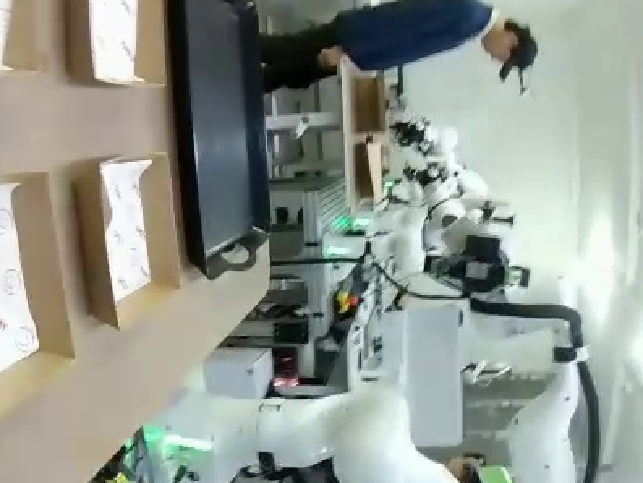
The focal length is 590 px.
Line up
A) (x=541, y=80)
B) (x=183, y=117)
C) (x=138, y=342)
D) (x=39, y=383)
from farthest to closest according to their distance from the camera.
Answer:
(x=541, y=80)
(x=183, y=117)
(x=138, y=342)
(x=39, y=383)

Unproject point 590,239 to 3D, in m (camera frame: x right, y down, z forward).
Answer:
(2.150, -0.050, 4.379)

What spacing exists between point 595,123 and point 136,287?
4401 mm

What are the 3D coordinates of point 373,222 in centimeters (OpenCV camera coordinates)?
(25.2, -9.3, 285.8)

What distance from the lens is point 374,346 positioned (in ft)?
9.036

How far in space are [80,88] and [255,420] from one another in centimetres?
60.2

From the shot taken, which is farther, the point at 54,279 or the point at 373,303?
the point at 373,303

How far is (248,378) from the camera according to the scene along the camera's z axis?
2309mm

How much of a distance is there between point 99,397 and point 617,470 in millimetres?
4185

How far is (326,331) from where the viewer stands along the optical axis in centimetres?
259.4

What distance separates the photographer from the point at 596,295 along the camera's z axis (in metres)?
4.330

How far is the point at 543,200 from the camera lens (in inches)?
181.16

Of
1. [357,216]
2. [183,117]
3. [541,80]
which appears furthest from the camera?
[541,80]

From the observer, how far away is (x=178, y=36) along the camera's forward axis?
2.076 ft

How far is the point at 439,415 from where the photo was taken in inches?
100.27

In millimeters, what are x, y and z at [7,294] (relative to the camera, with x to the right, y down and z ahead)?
(-227, 34, 383)

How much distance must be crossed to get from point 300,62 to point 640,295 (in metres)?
2.767

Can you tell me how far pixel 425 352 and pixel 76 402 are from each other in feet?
7.288

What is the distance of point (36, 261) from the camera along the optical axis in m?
0.399

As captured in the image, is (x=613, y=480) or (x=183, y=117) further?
(x=613, y=480)

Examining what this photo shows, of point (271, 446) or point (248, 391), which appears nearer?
point (271, 446)

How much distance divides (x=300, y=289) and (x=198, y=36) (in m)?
1.791

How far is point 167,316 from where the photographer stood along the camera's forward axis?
0.649 m
